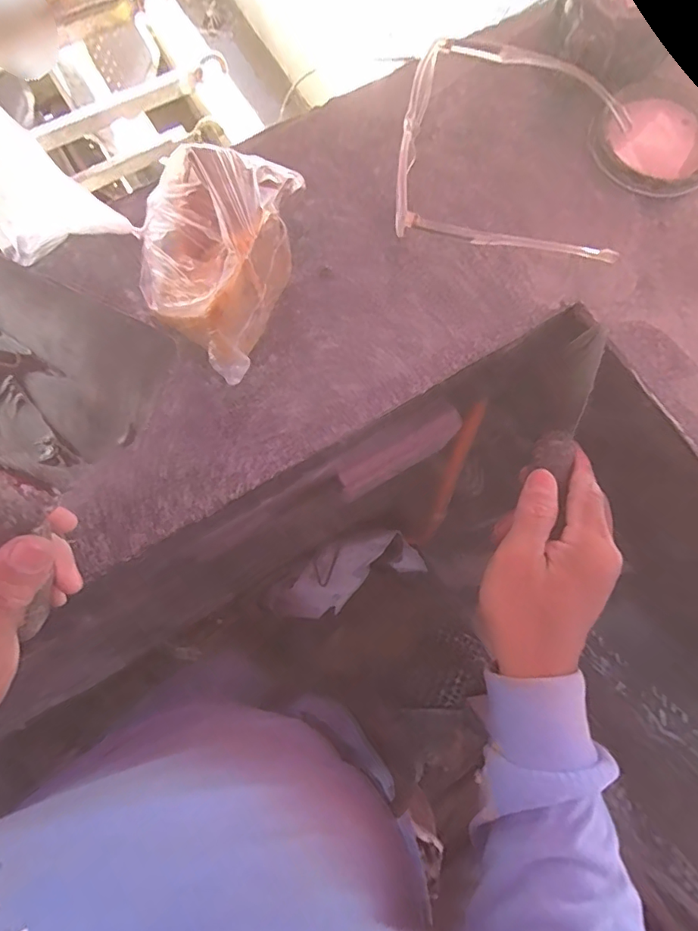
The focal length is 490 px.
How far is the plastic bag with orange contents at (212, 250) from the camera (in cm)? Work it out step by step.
Edges: (298, 173), (218, 375)
Physical span ~ 12.5 cm
Span in pixels = sqrt((298 - 218)**2 + (375 - 173)**2) = 217 px
Depth = focal length * physical span / span in pixels = 490 * 12.5 / 217 = 28.2 cm
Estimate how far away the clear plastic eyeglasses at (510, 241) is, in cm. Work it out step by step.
Edges: (408, 100), (629, 129)
Physical span ~ 14.7 cm
Span in pixels = sqrt((629 - 408)**2 + (129 - 100)**2) = 223 px
Depth = focal length * physical span / span in pixels = 490 * 14.7 / 223 = 32.3 cm
